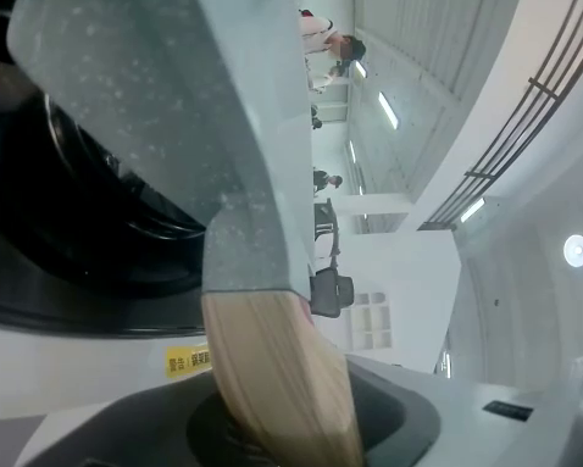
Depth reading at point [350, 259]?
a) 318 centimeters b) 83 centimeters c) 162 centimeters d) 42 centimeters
a
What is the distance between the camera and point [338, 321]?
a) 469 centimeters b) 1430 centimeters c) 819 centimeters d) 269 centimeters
d
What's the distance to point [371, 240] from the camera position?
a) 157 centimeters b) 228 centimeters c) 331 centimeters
c
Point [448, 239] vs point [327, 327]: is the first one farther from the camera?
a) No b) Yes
b
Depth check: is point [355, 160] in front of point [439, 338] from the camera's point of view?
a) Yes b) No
b
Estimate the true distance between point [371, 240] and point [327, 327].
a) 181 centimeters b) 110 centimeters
a
